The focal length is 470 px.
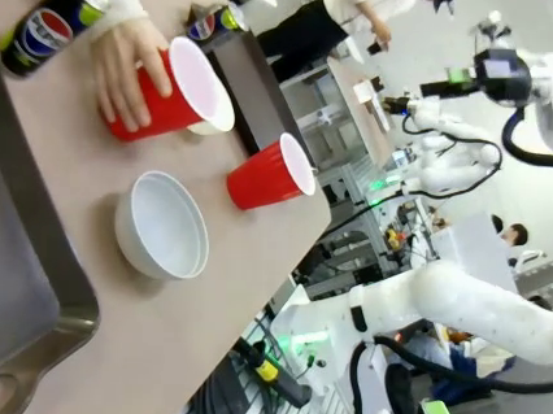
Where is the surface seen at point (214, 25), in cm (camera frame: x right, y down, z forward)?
(-9.3, -28.0, 68.5)

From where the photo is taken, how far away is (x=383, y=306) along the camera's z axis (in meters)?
0.926

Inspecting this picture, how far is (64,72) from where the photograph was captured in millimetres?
456

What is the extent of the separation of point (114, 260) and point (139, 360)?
0.098 meters

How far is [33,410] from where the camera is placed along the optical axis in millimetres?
283

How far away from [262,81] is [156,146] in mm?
528

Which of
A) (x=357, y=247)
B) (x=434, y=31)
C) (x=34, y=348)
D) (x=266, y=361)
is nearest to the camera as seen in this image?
(x=34, y=348)

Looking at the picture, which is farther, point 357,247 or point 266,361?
point 357,247

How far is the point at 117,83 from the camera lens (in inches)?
18.02

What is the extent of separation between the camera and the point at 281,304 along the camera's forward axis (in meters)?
1.013

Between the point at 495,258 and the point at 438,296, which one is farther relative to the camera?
the point at 495,258

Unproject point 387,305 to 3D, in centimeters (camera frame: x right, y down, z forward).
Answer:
(22.6, 19.8, 92.4)

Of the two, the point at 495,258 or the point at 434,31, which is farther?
the point at 434,31

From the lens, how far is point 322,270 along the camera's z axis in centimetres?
276.3

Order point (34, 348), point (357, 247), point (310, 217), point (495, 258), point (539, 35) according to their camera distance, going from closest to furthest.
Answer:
point (34, 348) < point (310, 217) < point (495, 258) < point (357, 247) < point (539, 35)

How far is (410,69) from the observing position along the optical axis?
4.044m

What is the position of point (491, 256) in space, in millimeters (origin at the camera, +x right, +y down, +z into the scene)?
(1154, 248, 2342)

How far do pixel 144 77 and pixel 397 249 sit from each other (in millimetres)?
2206

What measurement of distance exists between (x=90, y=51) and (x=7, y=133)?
0.214m

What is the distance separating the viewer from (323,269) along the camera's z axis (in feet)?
9.093

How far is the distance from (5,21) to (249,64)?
65.6cm

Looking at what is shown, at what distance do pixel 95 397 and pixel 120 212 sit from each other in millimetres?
166

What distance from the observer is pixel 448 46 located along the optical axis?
12.889 feet
